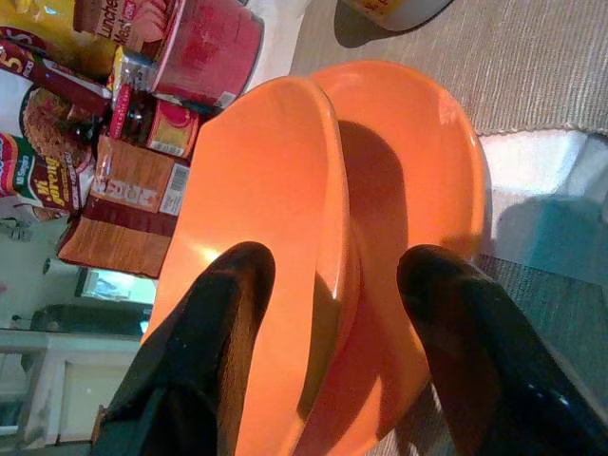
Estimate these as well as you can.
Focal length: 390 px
Question: What's the z-distance of point column 137, row 22 from the camera? A rough figure will do. Tell me briefly.
Answer: Roughly 14 inches.

Question: What depth does the camera see point column 568, row 199 at? A rough figure will do. Answer in a sentence.
Answer: It's about 5 inches away.

Question: Ranking point column 120, row 250 and point column 389, row 151 by distance from the camera, which comes out farther? Answer in a sentence.
Answer: My answer is point column 120, row 250.

Question: Estimate depth: point column 360, row 439. A rough figure will do. Tell me briefly.
Answer: About 5 inches from the camera.

Question: How far into the scene is point column 93, row 245, counting from the camera? A rough figure will do. Tell me briefly.
Answer: About 18 inches from the camera.

Question: I'd like the distance from the camera to point column 573, row 179. A rough figure will do. Answer in a sentence.
Answer: Its depth is about 5 inches.

